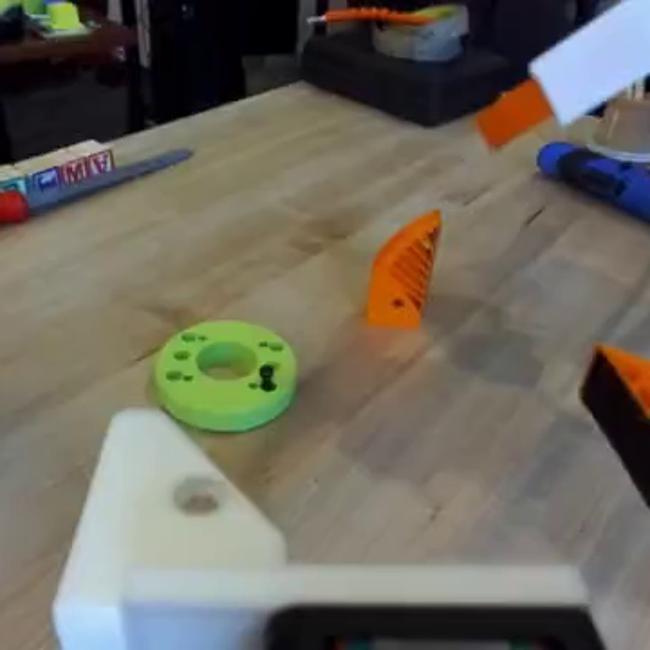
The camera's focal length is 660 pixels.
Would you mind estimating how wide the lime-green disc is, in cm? 8.6 cm
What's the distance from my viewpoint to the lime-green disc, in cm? 43.1 cm
